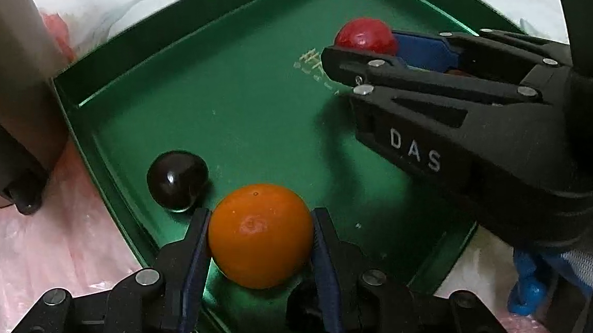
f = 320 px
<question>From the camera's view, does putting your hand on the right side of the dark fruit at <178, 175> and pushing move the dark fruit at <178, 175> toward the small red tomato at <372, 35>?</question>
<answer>no</answer>
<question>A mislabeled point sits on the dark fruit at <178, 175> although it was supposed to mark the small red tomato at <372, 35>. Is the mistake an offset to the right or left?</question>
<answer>left</answer>
